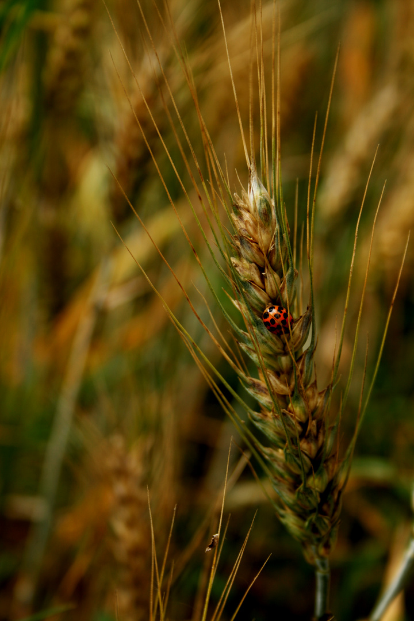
**Question:** I'd like the distance from the camera to the wheat spikelet near (286, 376).
**Answer:** About 12.0 centimeters.

**Question:** Quick one: depth of the point at (239, 255)?
**Answer:** About 12.0 centimeters.

**Question:** does the point at (108, 453) exceed 8 centimeters in distance from the camera
True or false?
**Answer:** True.

**Question:** Is it more than 8 centimeters from the camera to the point at (264, 265)? True or false?
**Answer:** True.

